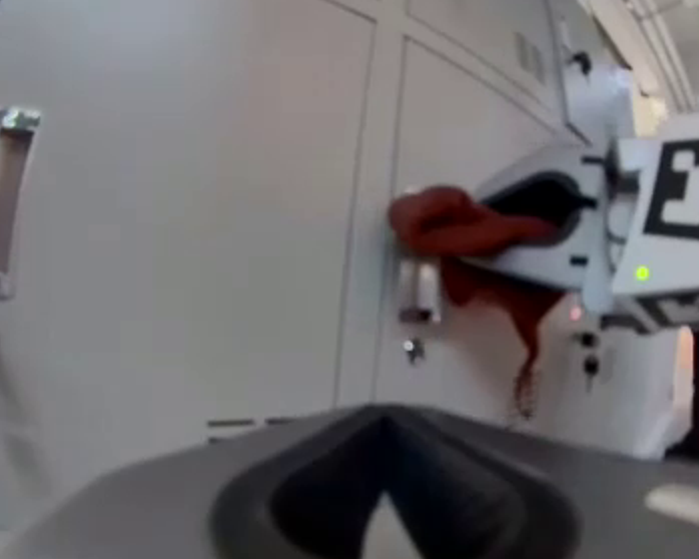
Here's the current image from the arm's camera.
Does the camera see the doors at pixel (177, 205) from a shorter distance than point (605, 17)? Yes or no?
yes
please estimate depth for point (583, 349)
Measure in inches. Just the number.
15.0
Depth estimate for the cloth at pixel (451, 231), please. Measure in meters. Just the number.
0.171
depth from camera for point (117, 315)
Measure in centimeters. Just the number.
15.2
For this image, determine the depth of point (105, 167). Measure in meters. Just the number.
0.143
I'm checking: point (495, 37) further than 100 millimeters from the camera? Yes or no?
yes
